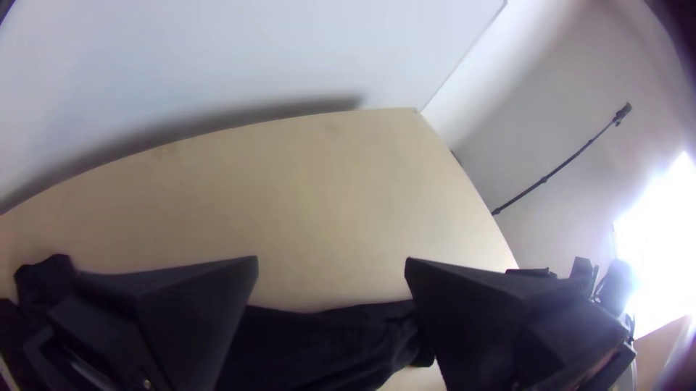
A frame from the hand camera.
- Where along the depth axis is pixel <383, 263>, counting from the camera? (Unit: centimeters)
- around 37.3 cm
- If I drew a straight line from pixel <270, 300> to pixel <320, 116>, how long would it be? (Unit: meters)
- around 0.362 m
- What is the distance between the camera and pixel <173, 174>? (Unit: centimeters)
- around 32.4 cm
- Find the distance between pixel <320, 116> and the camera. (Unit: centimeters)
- around 49.0 cm
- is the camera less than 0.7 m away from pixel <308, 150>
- yes
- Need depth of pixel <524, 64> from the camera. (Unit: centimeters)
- around 94.0 cm
